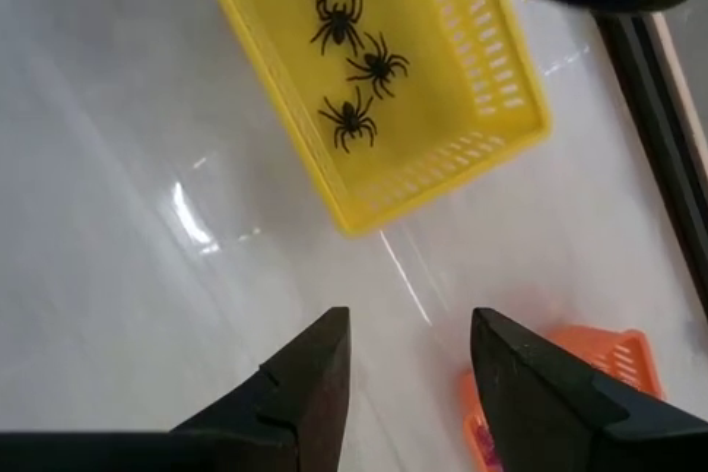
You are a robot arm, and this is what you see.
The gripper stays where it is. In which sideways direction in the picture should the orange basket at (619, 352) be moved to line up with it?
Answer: Left.
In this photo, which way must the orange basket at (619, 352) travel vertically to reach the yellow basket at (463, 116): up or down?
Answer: Up.
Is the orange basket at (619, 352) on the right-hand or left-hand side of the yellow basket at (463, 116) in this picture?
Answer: Right.
